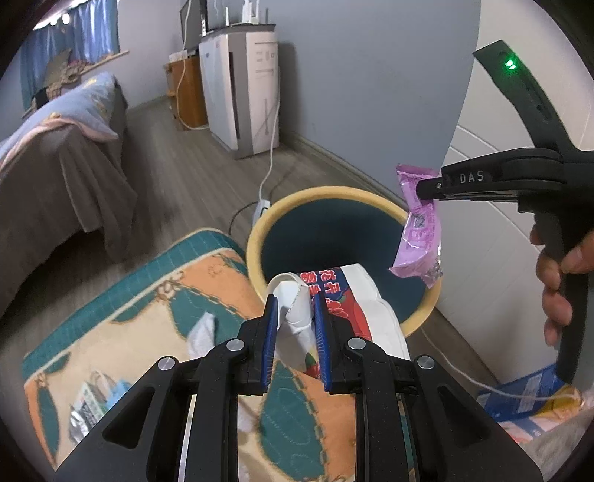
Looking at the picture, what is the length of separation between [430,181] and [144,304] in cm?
35.0

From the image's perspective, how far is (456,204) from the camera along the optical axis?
1.141ft

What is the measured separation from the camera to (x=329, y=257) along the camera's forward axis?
460mm

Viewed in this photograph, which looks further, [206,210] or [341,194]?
[206,210]

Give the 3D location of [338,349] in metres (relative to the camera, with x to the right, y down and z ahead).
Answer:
(0.015, 0.039, 0.078)

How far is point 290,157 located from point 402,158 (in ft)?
1.674

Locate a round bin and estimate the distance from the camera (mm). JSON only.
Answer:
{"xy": [256, 237], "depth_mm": 288}

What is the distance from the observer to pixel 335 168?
83.3cm

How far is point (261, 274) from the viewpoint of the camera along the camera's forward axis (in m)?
0.254

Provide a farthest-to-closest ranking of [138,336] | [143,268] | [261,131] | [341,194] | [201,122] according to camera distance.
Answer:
1. [201,122]
2. [261,131]
3. [341,194]
4. [143,268]
5. [138,336]

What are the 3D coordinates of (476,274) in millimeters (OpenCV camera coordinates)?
(364, 60, 359)

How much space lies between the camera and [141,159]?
1.002 metres

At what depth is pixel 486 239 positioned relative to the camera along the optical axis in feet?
1.032

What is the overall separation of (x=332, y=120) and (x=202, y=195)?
0.547 m

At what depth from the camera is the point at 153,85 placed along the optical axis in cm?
188.7

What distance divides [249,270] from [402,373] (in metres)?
0.212

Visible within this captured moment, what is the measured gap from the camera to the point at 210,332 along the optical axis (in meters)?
0.225

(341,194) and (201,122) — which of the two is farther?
(201,122)
